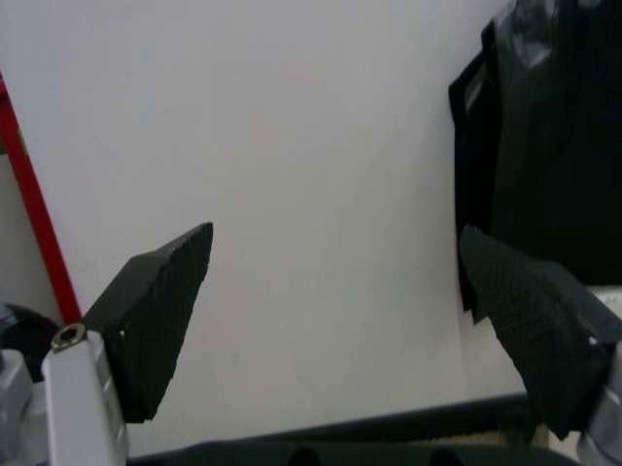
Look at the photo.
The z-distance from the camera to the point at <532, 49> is 14.1 in.
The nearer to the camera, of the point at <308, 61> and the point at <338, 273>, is the point at <308, 61>.
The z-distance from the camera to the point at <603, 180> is 17.4 in.
